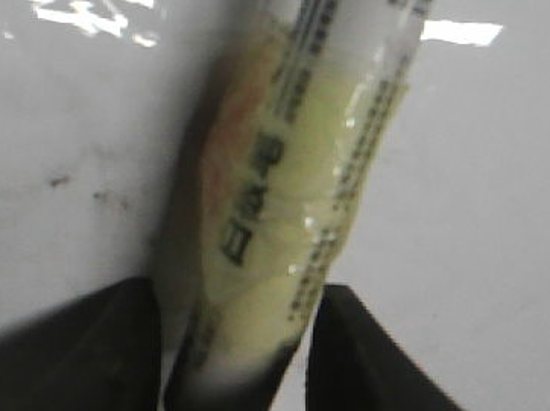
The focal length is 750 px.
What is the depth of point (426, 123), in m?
0.121
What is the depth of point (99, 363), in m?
0.086
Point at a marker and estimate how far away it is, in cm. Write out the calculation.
Pixel: (315, 91)
Edges: (217, 116), (364, 174)
Size in the image = sqrt((364 - 217)**2 + (174 - 116)**2) = 158 px
True size ~ 2.0 cm
Distance from the camera = focal length * true size / size in the image = 750 * 2.0 / 158 = 9.5 cm
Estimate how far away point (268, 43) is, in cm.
9.4
